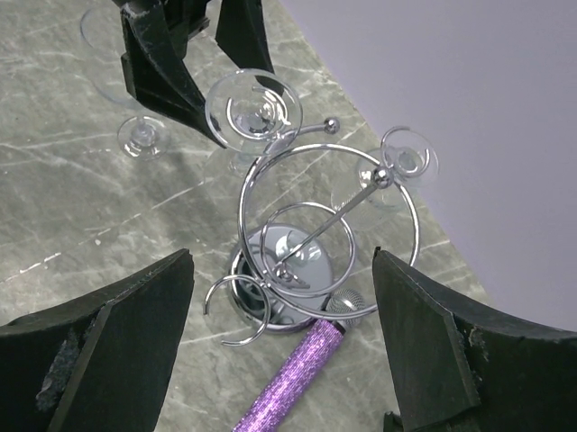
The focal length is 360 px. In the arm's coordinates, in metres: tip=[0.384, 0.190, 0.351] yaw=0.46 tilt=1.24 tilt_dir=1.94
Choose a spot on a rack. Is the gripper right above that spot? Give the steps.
Rack: at (313, 260)
Spot straight below the gripper: (222, 314)
Gap right in the picture ≈ 0.116 m
Gap up in the picture ≈ 0.074 m
Picture right, in the arm's axes = (cos(yaw), sin(yaw)) = (cos(0.46), sin(0.46)) = (0.896, 0.444)
Picture up, in the arm's axes = (-sin(yaw), cos(yaw)) = (-0.444, 0.896)
Move = gap right * picture right + gap up * picture up = 0.116 * (0.896, 0.444) + 0.074 * (-0.444, 0.896) = (0.071, 0.118) m
Goal = tip + move = (0.384, 0.190) + (0.071, 0.118) = (0.455, 0.308) m
Length of the move = sqrt(0.071^2 + 0.118^2) = 0.138 m
Lined up (within 0.02 m)? 0.138 >= 0.02, so no
